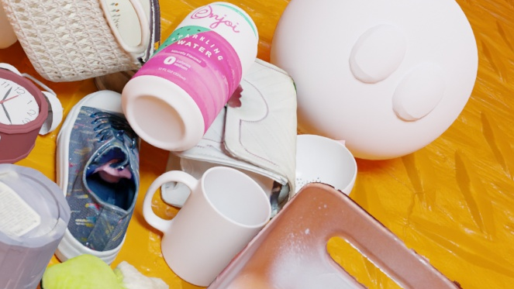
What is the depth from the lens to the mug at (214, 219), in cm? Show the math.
Edge pixels: (251, 177), (168, 265)
True span across the line of sight: about 11.7 cm
Apparent span = sqrt((251 - 168)^2 + (265 - 177)^2) = 121 px
Focal length: about 710 px
Depth = focal length * true span / apparent span = 710 * 11.7 / 121 = 68.7 cm
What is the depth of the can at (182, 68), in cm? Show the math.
Edge pixels: (240, 7), (142, 139)
True span across the line of sight: about 16.7 cm
Apparent span = sqrt((240 - 142)^2 + (139 - 7)^2) = 164 px
Depth = focal length * true span / apparent span = 710 * 16.7 / 164 = 72.3 cm
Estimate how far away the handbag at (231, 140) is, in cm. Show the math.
Edge pixels: (270, 63), (271, 215)
True span across the line of sight: about 17.1 cm
Apparent span = sqrt((271 - 270)^2 + (215 - 63)^2) = 152 px
Depth = focal length * true span / apparent span = 710 * 17.1 / 152 = 79.9 cm
